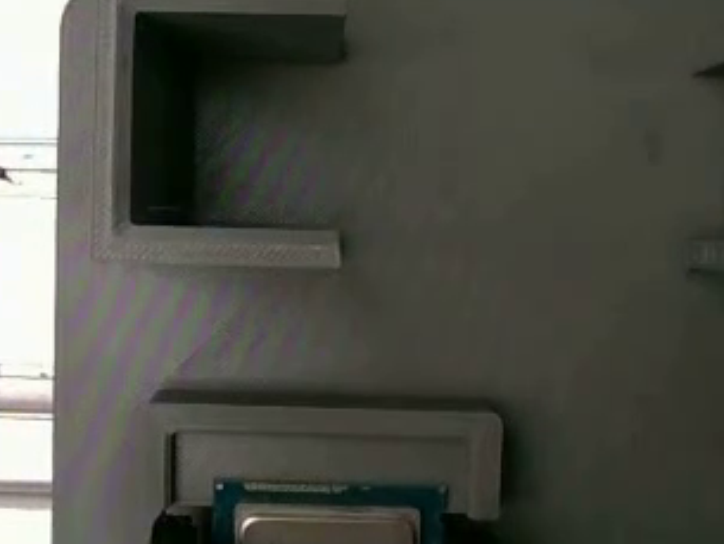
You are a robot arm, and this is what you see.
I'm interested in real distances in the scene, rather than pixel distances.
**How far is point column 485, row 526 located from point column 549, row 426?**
2.2 centimetres

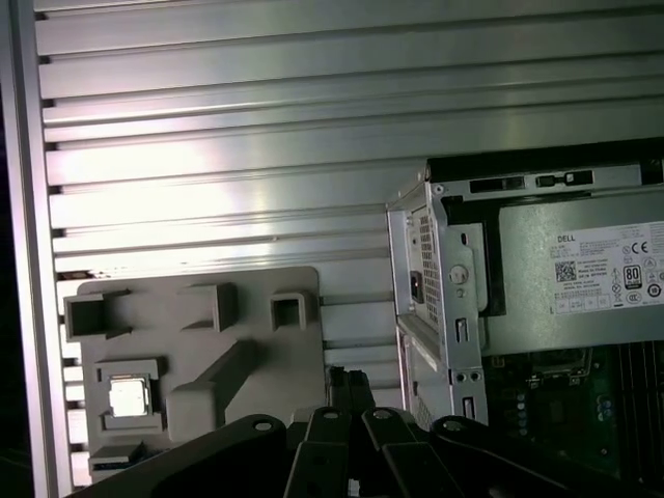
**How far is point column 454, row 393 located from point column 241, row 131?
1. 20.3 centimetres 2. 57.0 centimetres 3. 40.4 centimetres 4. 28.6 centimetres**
4

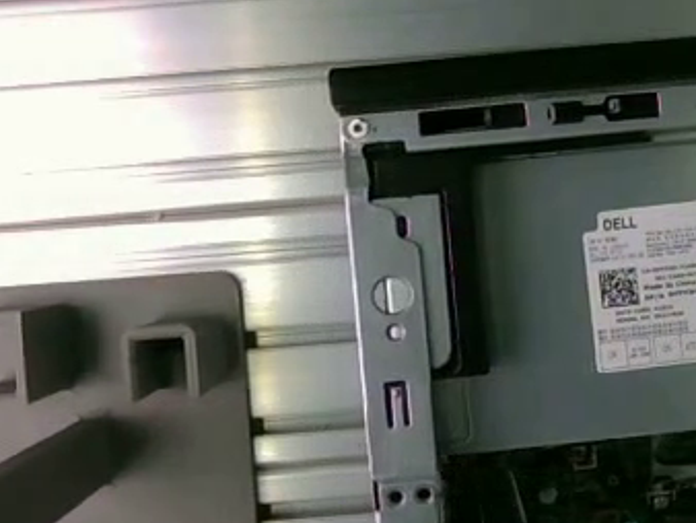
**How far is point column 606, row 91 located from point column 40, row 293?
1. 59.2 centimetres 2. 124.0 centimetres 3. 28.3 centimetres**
3

